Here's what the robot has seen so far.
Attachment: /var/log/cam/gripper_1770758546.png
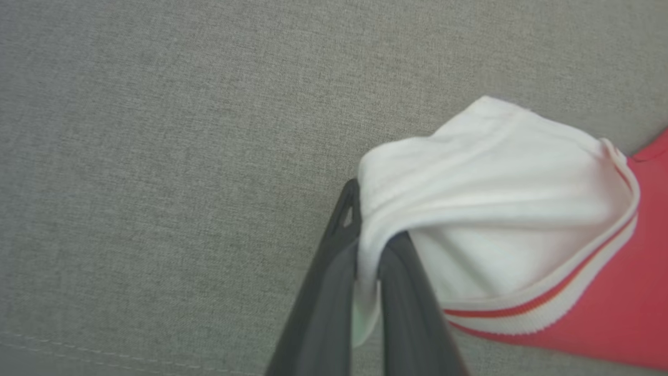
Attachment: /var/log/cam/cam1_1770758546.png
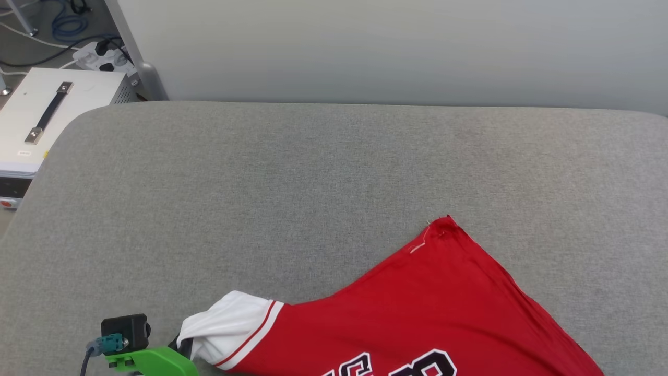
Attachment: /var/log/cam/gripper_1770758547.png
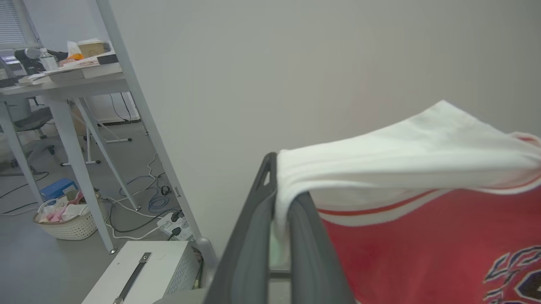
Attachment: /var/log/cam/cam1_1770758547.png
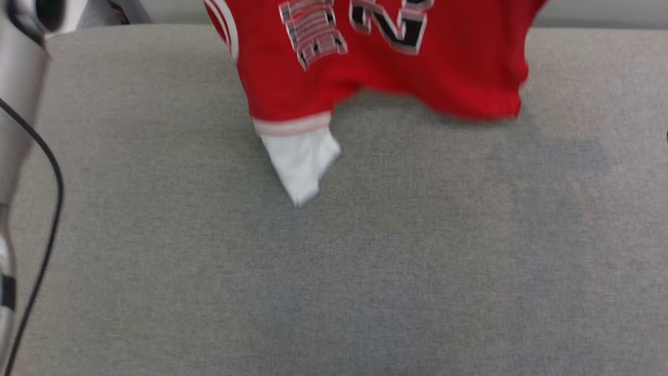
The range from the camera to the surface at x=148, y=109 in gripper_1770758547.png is 454 mm.
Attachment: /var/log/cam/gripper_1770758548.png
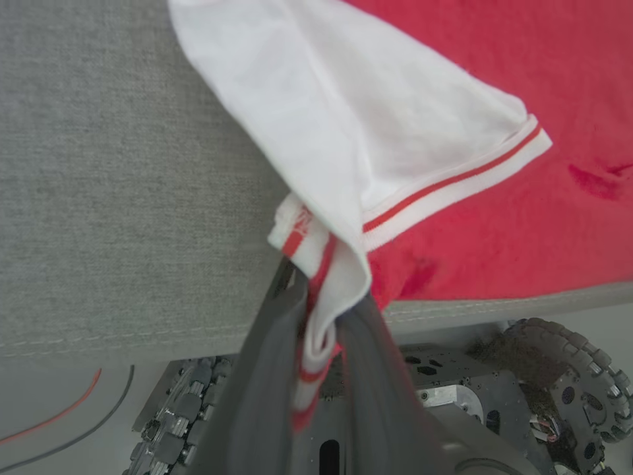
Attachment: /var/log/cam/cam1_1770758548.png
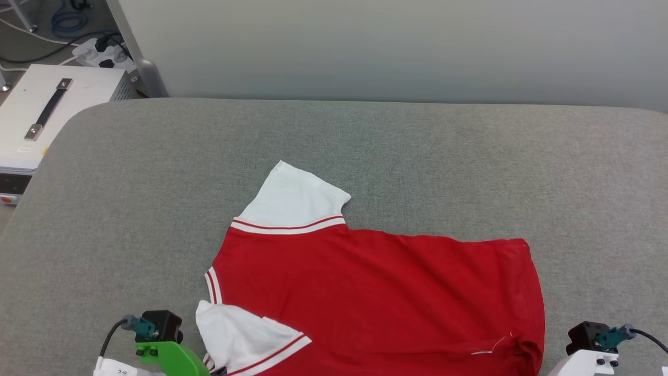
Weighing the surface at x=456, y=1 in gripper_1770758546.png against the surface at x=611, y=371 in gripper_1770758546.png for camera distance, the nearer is the surface at x=611, y=371 in gripper_1770758546.png.
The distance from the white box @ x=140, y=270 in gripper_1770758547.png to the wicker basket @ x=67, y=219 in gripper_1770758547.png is 615 mm.
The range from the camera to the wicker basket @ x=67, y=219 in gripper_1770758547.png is 953 mm.
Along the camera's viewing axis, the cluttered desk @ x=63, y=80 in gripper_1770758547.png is 542 mm out.
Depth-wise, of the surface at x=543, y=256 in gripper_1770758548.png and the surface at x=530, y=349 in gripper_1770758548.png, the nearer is the surface at x=543, y=256 in gripper_1770758548.png.
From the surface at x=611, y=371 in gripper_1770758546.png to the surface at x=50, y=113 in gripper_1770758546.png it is 328 mm.
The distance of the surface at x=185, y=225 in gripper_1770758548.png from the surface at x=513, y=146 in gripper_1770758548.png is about 136 mm.
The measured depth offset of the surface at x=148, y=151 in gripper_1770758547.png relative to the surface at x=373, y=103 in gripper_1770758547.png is 1560 mm.
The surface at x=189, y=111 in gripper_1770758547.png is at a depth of 442 mm.
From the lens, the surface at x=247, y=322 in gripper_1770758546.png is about 147 mm away.
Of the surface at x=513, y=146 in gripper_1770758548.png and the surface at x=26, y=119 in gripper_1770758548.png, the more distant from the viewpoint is the surface at x=513, y=146 in gripper_1770758548.png.
